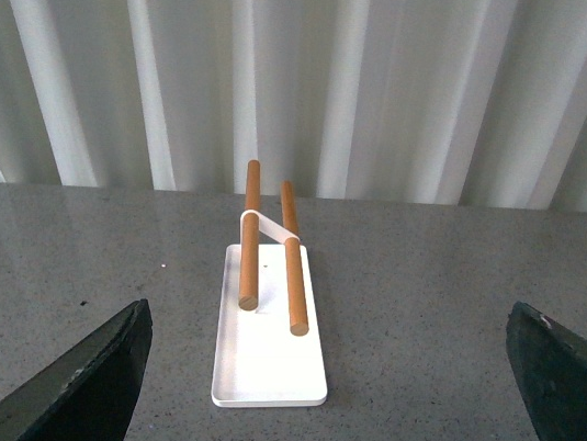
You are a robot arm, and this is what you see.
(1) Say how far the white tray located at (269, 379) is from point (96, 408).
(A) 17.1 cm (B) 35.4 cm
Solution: (B) 35.4 cm
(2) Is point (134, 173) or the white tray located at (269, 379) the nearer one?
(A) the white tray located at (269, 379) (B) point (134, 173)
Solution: (A) the white tray located at (269, 379)
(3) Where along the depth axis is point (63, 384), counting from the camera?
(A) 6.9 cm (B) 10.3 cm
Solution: (A) 6.9 cm
